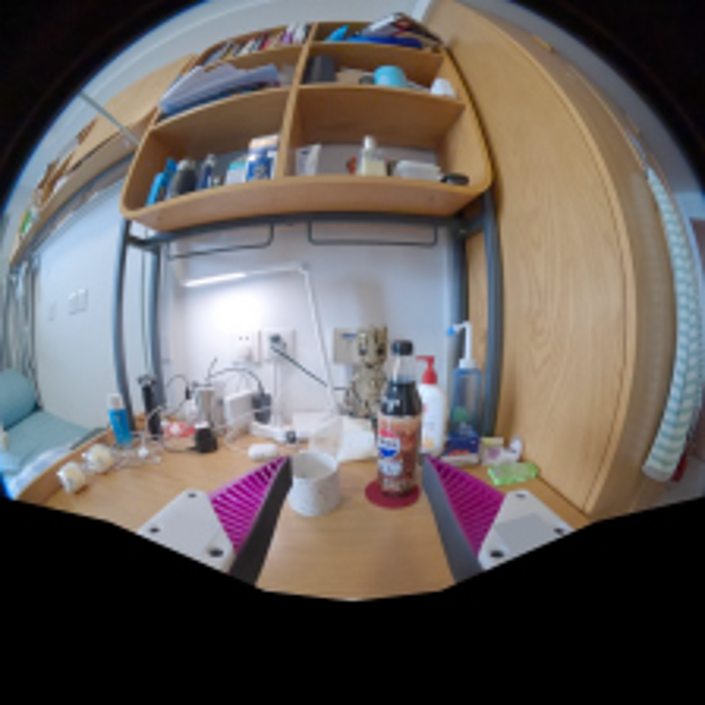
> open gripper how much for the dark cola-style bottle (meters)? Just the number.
0.057
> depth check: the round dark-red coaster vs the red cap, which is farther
red cap
